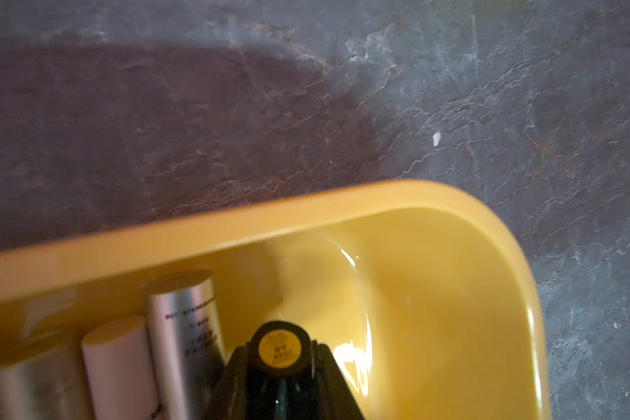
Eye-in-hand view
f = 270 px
Would a 2.8 centimetres slot accommodate the yellow end label near (280, 347) widthwise? Reply YES or NO.
YES.
What's the distance from my viewpoint to the yellow end label near (280, 347) in cm? Roughly is fine. Reply in plain English.
Around 8 centimetres.
